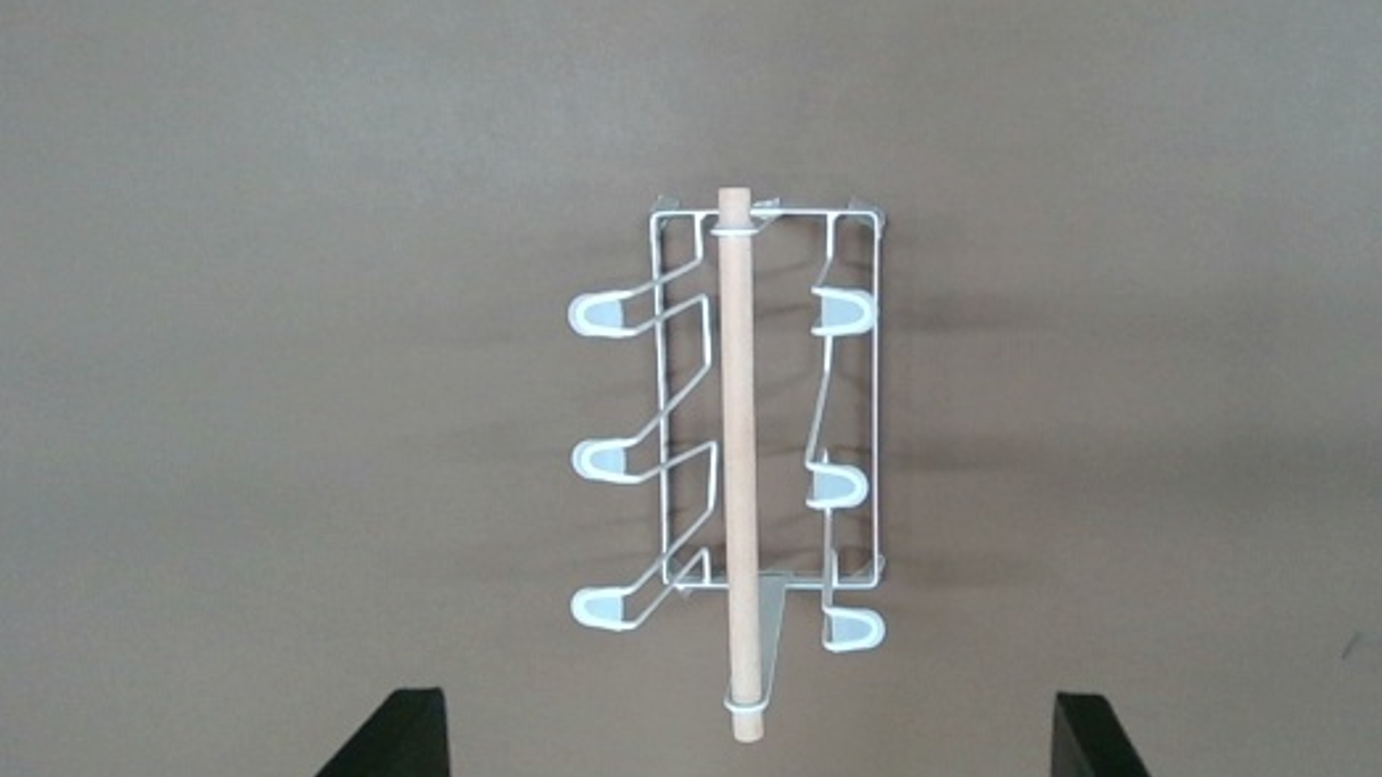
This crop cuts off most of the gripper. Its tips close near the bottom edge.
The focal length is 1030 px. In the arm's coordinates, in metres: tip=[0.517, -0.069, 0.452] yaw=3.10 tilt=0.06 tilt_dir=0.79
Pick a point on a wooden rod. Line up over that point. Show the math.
Wooden rod: pixel (733, 199)
Going straight down, the gripper lands at: (828, 373)
Error right in the picture ≈ -0.034 m
Error up in the picture ≈ 0.097 m
Picture right, in the arm's axes = (cos(yaw), sin(yaw)) = (cos(3.10), sin(3.10)) = (-0.999, 0.042)
Picture up, in the arm's axes = (-sin(yaw), cos(yaw)) = (-0.042, -0.999)
Move = error right * picture right + error up * picture up = -0.034 * (-0.999, 0.042) + 0.097 * (-0.042, -0.999) = (0.030, -0.098) m
Target = tip + move = (0.517, -0.069) + (0.030, -0.098) = (0.547, -0.167) m
Distance to move = sqrt(0.030^2 + (-0.098)^2) = 0.102 m
Lined up to begin with (within 0.02 m)? 0.102 >= 0.02, so no
